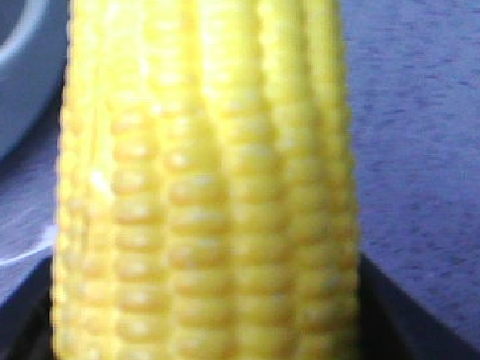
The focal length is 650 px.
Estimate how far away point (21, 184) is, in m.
0.354
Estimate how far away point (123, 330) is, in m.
0.076
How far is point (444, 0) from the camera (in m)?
0.362
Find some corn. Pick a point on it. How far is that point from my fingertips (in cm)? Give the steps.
Where the fingertips would meet: pixel (205, 302), depth ≈ 11.7 cm
Corn: pixel (206, 264), depth ≈ 7.4 cm
Ahead = object depth - fingertip depth = 7.4 - 11.7 = -4.3 cm
Right of the fingertips ≈ -0.1 cm
Down from the fingertips ≈ -1.6 cm
Straight-line distance = sqrt(ahead^2 + right^2 + down^2) = sqrt((-4.3)^2 + (-0.1)^2 + (-1.6)^2) = 4.6 cm
